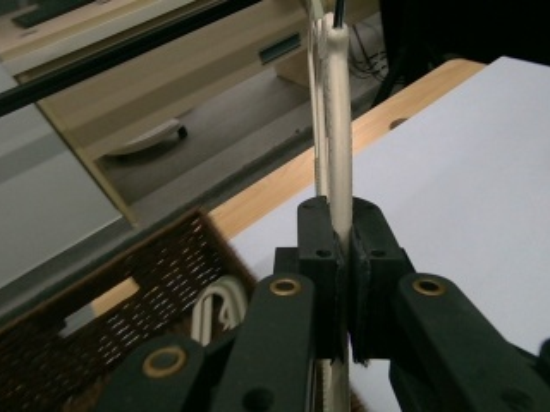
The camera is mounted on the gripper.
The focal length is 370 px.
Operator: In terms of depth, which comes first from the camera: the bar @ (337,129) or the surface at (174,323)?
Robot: bar @ (337,129)
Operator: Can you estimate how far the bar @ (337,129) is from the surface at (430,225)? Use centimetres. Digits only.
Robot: 39.0
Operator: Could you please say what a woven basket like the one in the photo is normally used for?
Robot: It is normally used for storing or carrying things.
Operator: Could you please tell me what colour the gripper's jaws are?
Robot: The gripper's jaws are black.
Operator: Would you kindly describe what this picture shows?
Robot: A robotic gripper holds a pale, cord-like object upright above a table with a white surface and a wood-coloured edge, next to a dark brown woven basket, with office-style furniture in the background.
